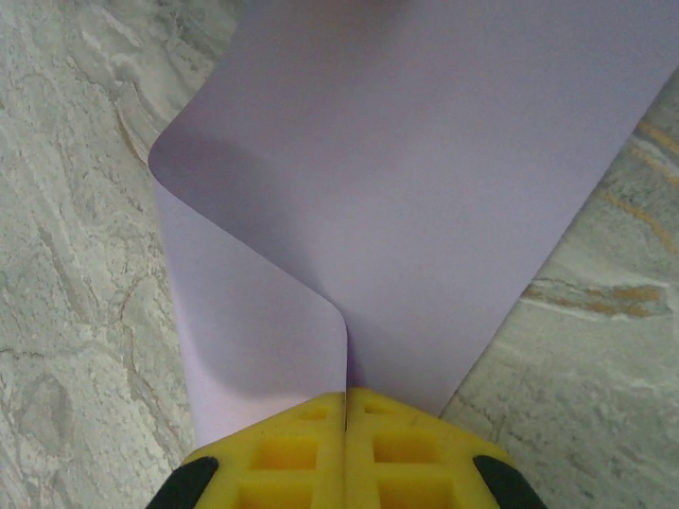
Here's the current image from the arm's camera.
Let me know the depth of pixel <215, 144>. Answer: Around 120 mm
I need to know: is pixel <366, 63> nearer the camera than pixel <321, 424> is? Answer: Nope
Judge whether pixel <378, 169> lies more than 70 mm away from the camera. Answer: Yep
Please verify whether the lens is less than 50 mm from pixel <534, 235>. Answer: Nope
Find the distance between pixel <381, 314> and the camera. Answer: Around 94 mm
How far is pixel <534, 235> from pixel <366, 63>? Answer: Around 56 mm
Please report the distance between the lens and pixel <66, 72>. Answer: Around 151 mm
